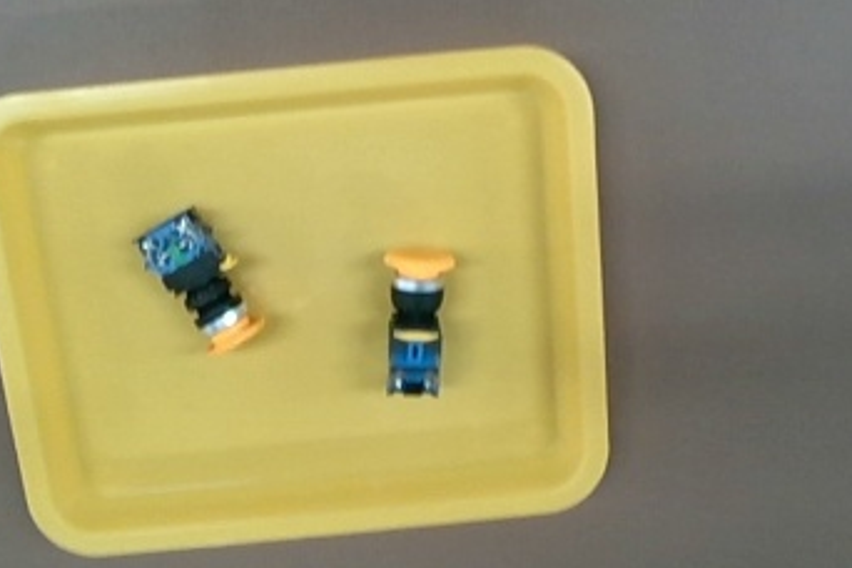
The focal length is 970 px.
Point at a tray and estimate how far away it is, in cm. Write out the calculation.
Pixel: (160, 444)
Edge pixels: (270, 72), (314, 533)
Size in pixels = √((314 − 270)² + (533 − 72)²) = 463 px
Actual size ≈ 26.4 cm
Depth = focal length × actual size / size in pixels = 970 × 26.4 / 463 = 55.3 cm
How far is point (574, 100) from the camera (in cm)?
50.6
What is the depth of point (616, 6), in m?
0.522
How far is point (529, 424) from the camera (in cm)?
57.5
